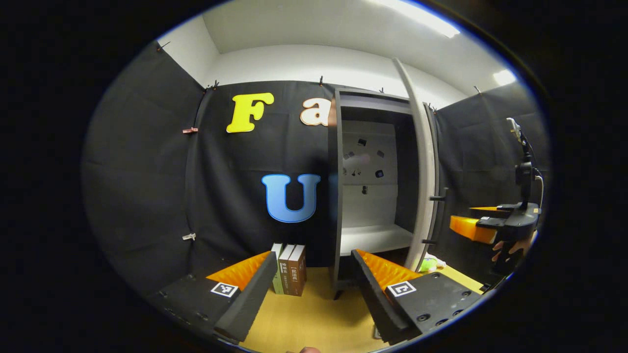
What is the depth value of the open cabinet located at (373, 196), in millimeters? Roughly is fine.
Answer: 778 mm.
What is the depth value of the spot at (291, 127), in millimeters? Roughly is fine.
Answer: 878 mm.
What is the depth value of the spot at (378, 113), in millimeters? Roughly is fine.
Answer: 581 mm.
